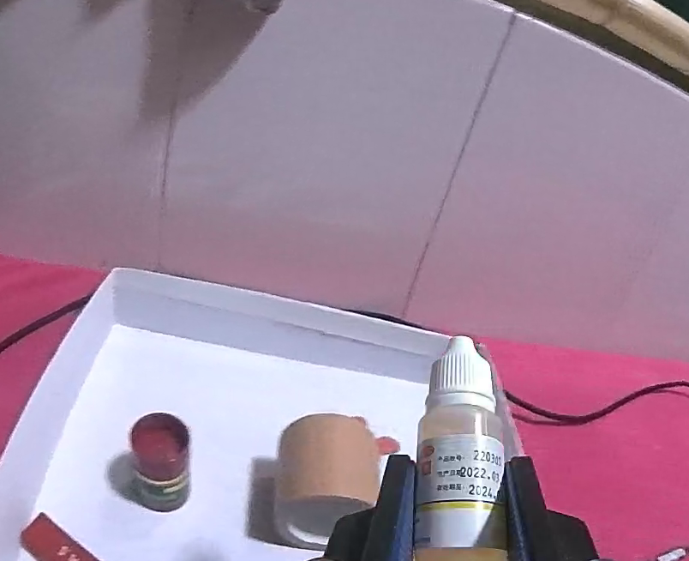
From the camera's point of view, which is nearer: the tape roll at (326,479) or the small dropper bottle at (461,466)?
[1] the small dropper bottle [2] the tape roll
1
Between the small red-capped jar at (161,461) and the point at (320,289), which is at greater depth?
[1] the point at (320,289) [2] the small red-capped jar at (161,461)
1
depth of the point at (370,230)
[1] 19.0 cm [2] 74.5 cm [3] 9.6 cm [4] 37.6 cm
4
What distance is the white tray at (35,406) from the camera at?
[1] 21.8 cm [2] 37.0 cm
1
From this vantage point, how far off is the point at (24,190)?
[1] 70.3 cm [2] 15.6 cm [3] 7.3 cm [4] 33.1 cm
4
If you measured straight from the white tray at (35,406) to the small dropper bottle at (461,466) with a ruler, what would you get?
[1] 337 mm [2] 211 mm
2
